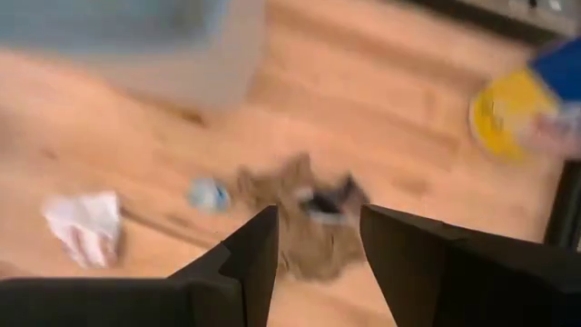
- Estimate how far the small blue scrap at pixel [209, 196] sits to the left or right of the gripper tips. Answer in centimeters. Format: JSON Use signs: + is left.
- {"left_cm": 10.4}
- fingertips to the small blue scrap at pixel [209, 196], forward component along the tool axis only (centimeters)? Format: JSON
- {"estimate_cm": 20.0}
